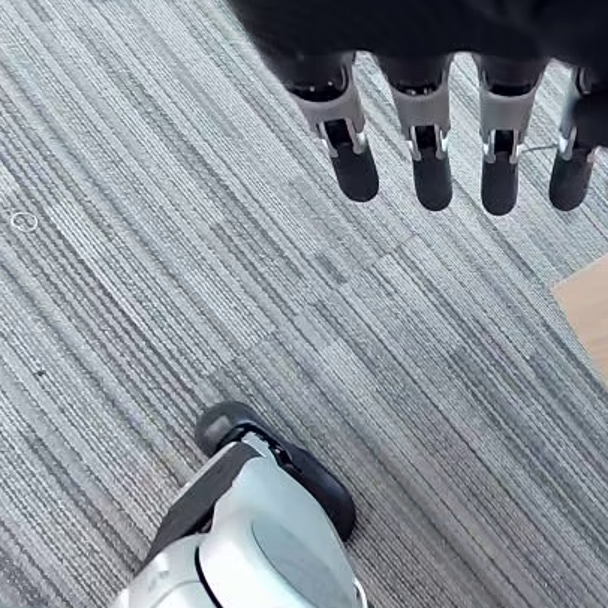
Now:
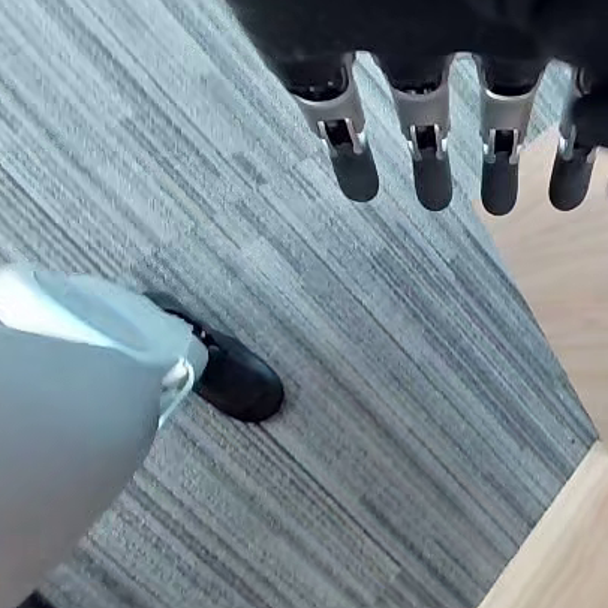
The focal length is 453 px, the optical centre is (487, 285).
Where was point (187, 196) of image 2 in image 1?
[270, 299]
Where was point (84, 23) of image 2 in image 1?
[184, 135]
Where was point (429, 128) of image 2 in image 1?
on the gripper
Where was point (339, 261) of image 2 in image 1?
[414, 361]
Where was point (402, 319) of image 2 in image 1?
[479, 425]
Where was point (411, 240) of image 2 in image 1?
[487, 335]
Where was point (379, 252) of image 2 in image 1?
[456, 349]
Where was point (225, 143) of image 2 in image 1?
[308, 243]
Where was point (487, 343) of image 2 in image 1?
[573, 452]
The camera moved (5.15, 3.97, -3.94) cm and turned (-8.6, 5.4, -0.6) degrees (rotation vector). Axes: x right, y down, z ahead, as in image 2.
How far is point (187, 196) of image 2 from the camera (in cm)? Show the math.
Match in image 1: (270, 299)
Lens distortion: small
Corrected for the turn = (270, 299) rotated by (8.6, -5.4, 0.6) degrees = (213, 227)
Shift in y = 227 - 196 = 31 px
Pixels from centre = 227 - 285 = -58 px
Depth = (focal length * move down - pixels from centre * move ahead) / shift = (453 * 3.97 - (-58) * (-3.94)) / 31 = (1798.41 - 228.52) / 31 = 1569.89 / 31 = 50.6 cm
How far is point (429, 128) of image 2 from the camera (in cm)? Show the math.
Match in image 1: it moves with the camera, so can't triangulate
Estimated depth: about 14.1 cm
